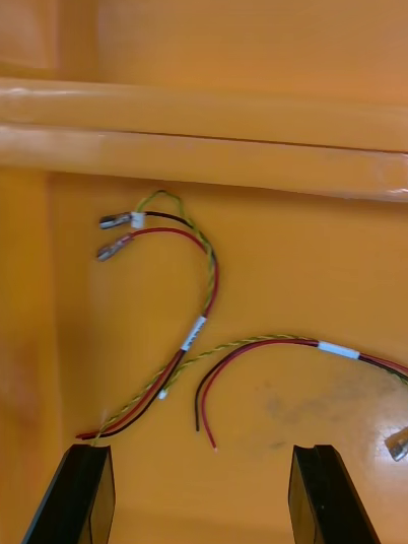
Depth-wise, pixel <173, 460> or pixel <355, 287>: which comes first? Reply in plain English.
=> Pixel <355, 287> is nearer the lens.
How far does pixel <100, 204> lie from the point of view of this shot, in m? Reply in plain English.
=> Around 0.21 m.
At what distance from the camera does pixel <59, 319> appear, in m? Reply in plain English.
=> Pixel <59, 319> sits about 0.23 m away.
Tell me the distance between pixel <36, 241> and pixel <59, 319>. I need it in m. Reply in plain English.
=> About 0.05 m apart.
